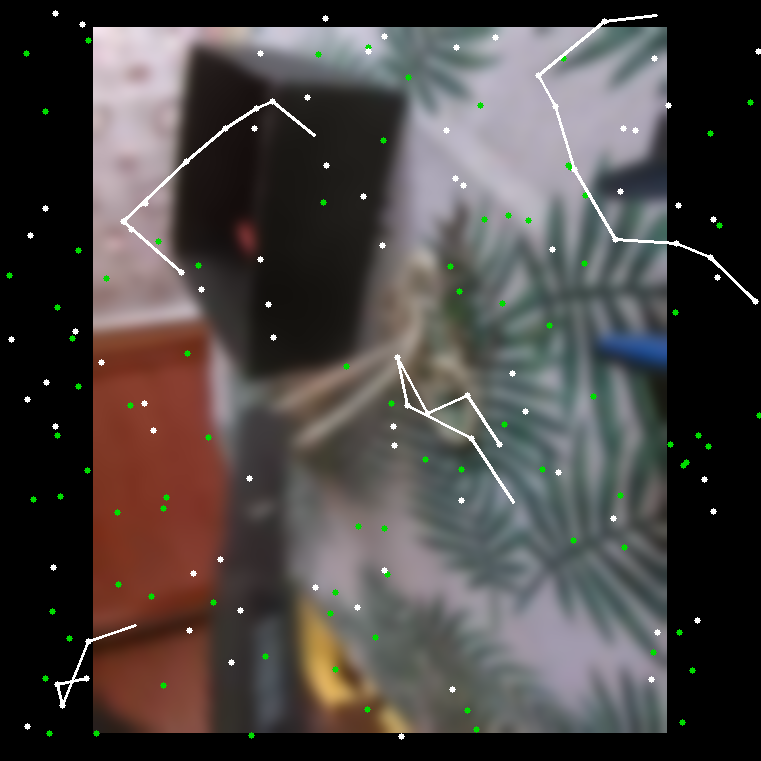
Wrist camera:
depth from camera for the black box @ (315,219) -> The photo places the black box @ (315,219) at a depth of 20cm.
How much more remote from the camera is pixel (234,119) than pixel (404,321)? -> Seen from the camera, pixel (234,119) lies further off than pixel (404,321) by about 4cm.
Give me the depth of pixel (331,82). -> The distance between the lens and pixel (331,82) is 17cm.
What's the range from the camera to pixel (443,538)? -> The range from the camera to pixel (443,538) is 24cm.
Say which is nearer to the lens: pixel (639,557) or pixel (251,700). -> In the depth comparison of pixel (639,557) and pixel (251,700), the closer one is pixel (251,700).
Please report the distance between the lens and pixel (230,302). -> The photo places pixel (230,302) at a depth of 27cm.
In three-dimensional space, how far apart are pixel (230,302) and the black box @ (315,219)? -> In the real scene, pixel (230,302) and the black box @ (315,219) are separated by 9cm, point to point.
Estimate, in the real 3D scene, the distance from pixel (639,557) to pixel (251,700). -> distance from pixel (639,557) to pixel (251,700) is roughly 12cm
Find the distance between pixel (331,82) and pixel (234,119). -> A string stretched from pixel (331,82) to pixel (234,119) would measure 11cm.
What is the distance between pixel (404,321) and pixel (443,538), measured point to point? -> A straight line from pixel (404,321) to pixel (443,538) would be 10cm long.
